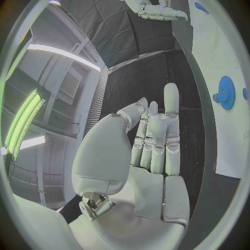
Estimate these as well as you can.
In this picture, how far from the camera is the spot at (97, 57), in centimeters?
201.0
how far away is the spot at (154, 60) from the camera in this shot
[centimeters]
89.9
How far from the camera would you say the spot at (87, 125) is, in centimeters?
122.0
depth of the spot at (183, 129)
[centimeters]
56.9
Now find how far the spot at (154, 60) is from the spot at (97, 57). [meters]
2.223
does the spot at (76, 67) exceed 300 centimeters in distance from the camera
no
